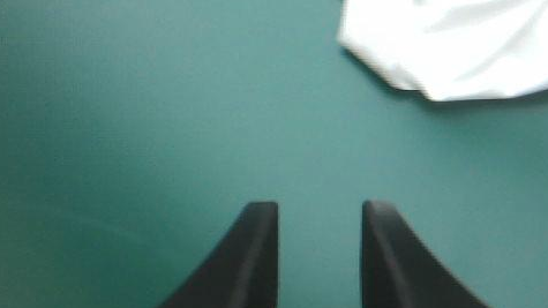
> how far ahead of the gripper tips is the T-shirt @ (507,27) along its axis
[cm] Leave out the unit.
28.9
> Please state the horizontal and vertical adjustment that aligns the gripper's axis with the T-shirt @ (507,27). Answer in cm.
right by 13.4; down by 2.8
